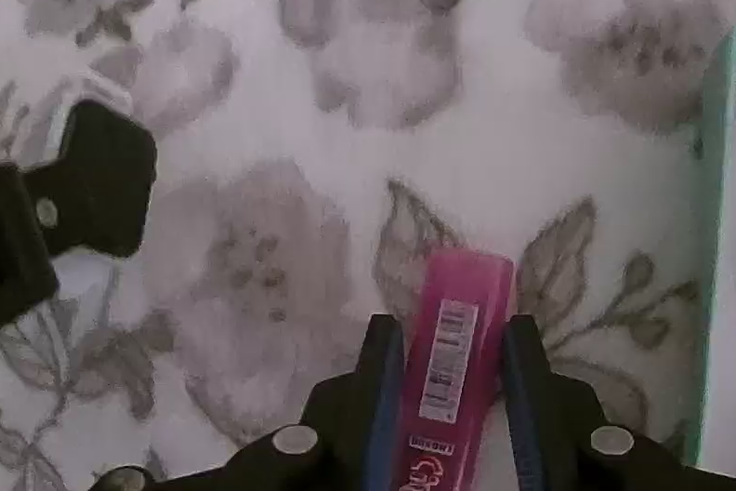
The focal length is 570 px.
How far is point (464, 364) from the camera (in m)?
0.117
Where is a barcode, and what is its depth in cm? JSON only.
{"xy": [458, 316], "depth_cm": 11.9}
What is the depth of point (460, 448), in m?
0.111
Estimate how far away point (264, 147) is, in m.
0.150
